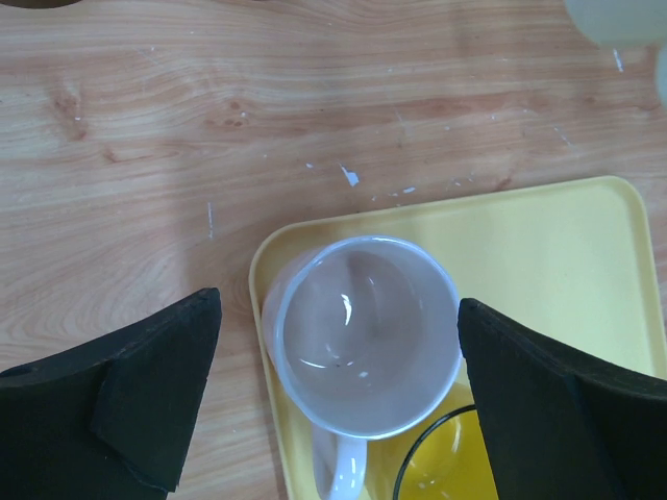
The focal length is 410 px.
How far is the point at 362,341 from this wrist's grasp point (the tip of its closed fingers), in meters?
0.114

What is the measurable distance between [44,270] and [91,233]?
1.22 inches

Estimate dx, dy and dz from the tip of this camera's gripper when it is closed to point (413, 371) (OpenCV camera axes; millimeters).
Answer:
(38, 41, 56)

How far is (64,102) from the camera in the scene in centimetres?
22.6

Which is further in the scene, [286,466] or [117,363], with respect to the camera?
[286,466]

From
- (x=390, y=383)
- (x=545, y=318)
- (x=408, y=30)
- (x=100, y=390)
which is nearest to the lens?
(x=100, y=390)

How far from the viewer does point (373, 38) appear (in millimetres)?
274

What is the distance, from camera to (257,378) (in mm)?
250

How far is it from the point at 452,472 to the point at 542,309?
0.440 ft

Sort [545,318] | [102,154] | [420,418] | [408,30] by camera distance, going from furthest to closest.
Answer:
1. [545,318]
2. [408,30]
3. [102,154]
4. [420,418]

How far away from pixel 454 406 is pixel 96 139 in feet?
0.796

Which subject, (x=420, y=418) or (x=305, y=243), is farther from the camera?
(x=305, y=243)

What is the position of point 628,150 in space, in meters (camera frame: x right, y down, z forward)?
(0.237, -0.085, 0.330)

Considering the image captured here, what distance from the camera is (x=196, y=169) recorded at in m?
0.244

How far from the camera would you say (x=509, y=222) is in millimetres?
296

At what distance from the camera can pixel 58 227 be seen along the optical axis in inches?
8.83

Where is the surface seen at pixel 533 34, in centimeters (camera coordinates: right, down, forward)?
(14.8, -16.8, 30.8)

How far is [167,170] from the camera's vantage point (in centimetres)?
24.0

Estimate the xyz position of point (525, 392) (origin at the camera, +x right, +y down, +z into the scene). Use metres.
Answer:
(0.044, 0.032, 0.095)

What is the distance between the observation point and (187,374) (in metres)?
0.118

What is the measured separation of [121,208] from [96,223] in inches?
0.61

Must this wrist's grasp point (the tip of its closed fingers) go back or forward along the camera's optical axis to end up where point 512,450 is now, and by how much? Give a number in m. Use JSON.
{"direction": "back", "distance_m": 0.048}

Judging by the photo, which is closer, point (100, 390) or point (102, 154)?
point (100, 390)

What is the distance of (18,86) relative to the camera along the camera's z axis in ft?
0.723

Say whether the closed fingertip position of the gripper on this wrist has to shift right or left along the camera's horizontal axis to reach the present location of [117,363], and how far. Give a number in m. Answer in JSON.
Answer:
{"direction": "left", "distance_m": 0.045}

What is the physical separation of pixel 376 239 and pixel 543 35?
0.253m

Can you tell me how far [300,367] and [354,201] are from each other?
110 mm
